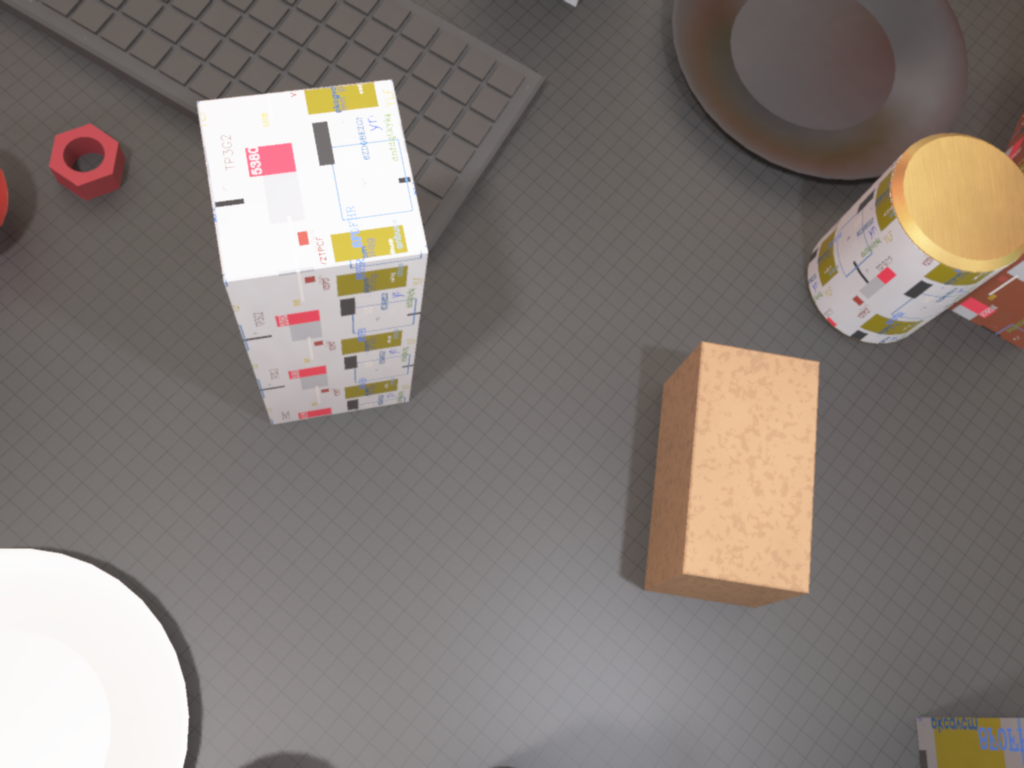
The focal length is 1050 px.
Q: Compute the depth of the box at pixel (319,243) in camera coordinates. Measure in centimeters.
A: 36.8 cm
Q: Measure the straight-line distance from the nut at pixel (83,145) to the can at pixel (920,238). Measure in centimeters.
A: 43.0 cm
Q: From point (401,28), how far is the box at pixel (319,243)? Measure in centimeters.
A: 28.1 cm
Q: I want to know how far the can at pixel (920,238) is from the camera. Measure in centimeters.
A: 49.5 cm
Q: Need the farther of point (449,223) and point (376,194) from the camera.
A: point (449,223)
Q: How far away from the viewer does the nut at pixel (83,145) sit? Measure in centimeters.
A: 56.1 cm
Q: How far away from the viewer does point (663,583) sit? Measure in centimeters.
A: 50.6 cm
